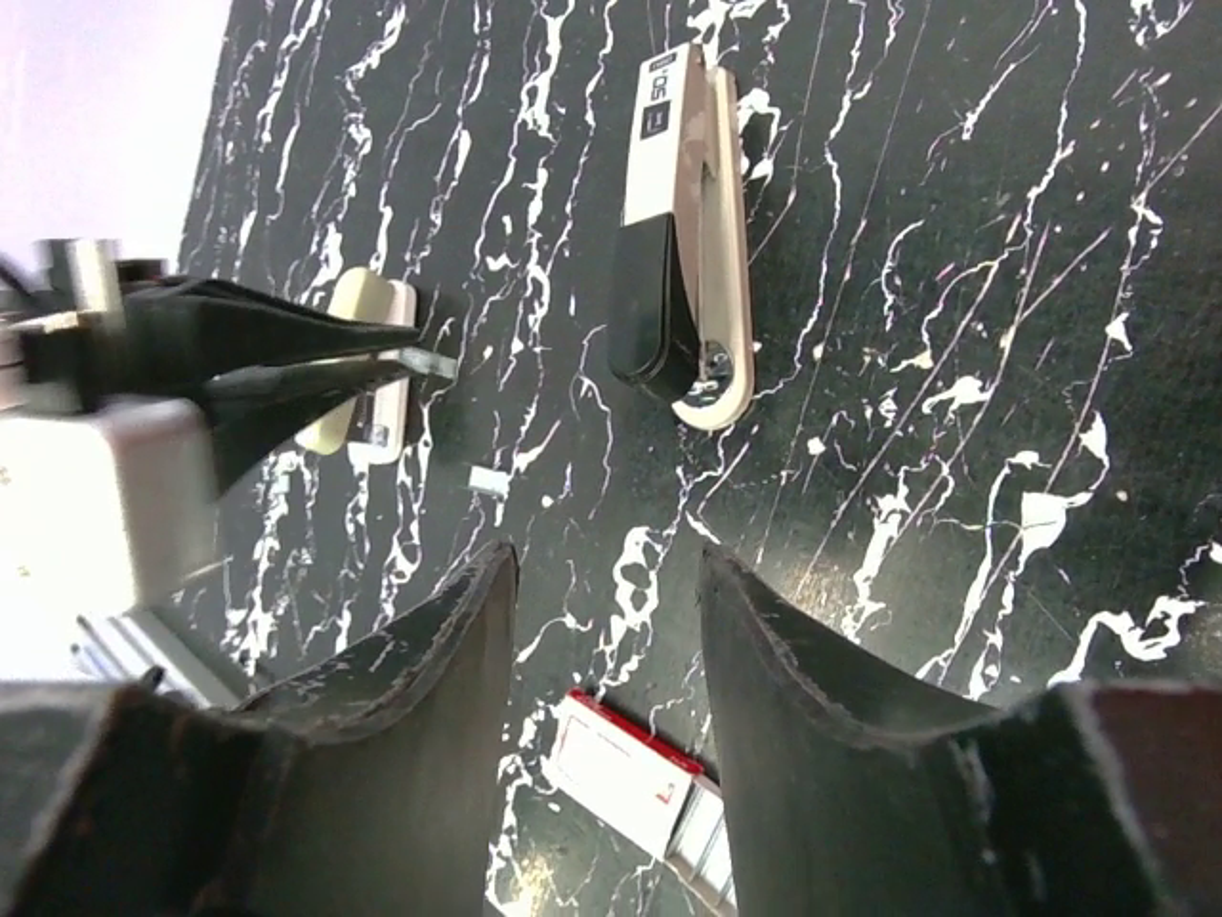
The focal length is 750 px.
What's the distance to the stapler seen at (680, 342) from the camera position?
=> The stapler seen at (680, 342) sits 0.265 m from the camera.
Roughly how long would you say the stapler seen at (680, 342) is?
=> Based on the photo, the length of the stapler seen at (680, 342) is estimated at 0.149 m.
